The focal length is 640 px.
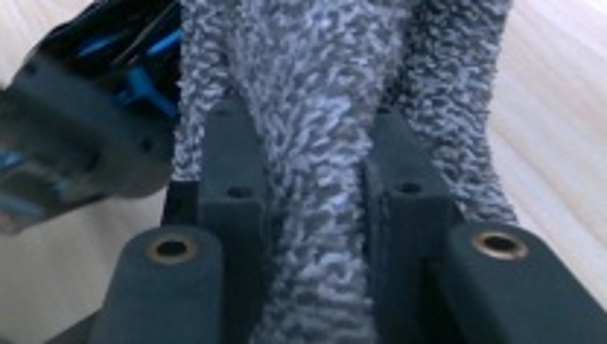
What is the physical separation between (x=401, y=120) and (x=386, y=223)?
2.1 cm

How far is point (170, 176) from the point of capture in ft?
0.43

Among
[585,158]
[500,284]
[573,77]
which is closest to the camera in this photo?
[500,284]

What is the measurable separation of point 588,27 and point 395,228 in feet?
0.83

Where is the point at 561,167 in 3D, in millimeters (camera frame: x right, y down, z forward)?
(99, -2, 257)

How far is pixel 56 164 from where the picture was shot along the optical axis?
126 mm

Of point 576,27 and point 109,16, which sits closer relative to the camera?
point 109,16

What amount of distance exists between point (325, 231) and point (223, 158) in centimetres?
1.7

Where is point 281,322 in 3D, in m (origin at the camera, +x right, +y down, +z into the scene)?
(-0.003, 0.019, 0.084)

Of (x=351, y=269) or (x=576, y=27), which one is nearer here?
(x=351, y=269)

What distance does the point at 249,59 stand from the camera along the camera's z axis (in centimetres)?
9.2

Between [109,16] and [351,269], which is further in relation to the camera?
[109,16]

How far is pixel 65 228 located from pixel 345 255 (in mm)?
204

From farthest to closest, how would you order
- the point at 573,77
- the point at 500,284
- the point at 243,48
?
1. the point at 573,77
2. the point at 243,48
3. the point at 500,284

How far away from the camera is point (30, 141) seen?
122 millimetres

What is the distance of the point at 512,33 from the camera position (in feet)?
0.96

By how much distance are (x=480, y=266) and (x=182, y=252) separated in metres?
0.03

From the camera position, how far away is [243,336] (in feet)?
0.27

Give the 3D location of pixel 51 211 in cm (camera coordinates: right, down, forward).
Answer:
(-7.4, 1.2, 18.1)

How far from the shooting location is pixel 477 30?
0.364 feet

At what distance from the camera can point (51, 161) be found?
12.6 cm

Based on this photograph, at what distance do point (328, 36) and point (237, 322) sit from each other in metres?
0.04

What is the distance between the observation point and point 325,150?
8.7 cm
